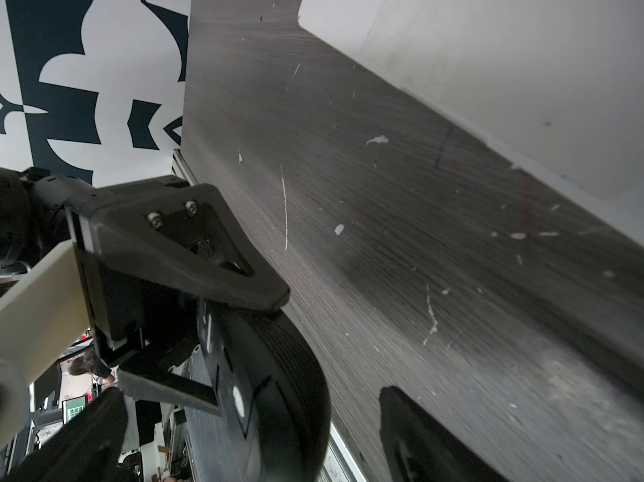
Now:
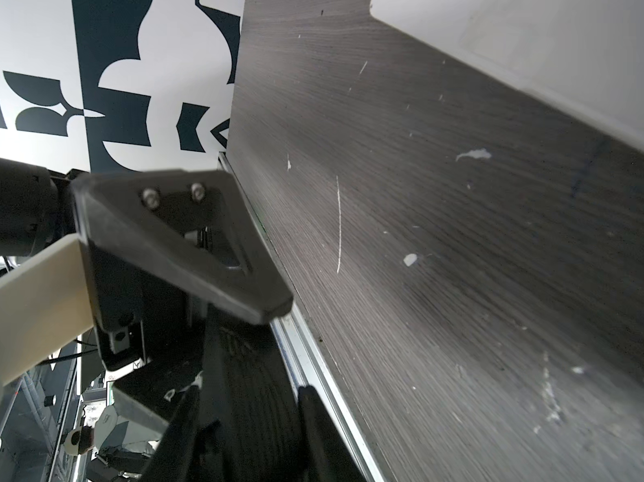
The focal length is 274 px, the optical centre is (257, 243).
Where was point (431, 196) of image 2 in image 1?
[351, 175]
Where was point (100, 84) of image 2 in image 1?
[41, 79]
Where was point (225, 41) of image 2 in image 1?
[173, 39]
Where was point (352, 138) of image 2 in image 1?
[291, 131]
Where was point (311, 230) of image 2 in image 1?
[262, 216]
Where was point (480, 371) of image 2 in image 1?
[389, 309]
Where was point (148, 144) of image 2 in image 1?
[98, 141]
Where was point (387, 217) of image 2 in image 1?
[321, 196]
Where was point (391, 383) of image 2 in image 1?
[331, 335]
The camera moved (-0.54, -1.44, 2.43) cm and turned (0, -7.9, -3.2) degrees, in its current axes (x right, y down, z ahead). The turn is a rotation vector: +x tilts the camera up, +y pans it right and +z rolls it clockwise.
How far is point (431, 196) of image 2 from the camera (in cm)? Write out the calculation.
Match in image 1: (351, 175)
Lens distortion: small
With the camera's turn undone = (351, 175) rotated by (0, 7.9, 3.2) degrees = (400, 178)
Disparity in x = 400 - 431 = -31 px
Pixels from centre = 400 - 257 = 143 px
Depth = (focal length * move right - pixels from centre * move ahead) / disparity = (274 * (-0.54) - 143 * 2.43) / (-31) = (-147.96 - 347.49) / (-31) = -495.45 / (-31) = 16.0 cm
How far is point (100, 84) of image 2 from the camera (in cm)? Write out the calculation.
Match in image 1: (41, 79)
Lens distortion: small, but non-square pixels can throw off triangulation
Depth by eye ~ 54.0 cm
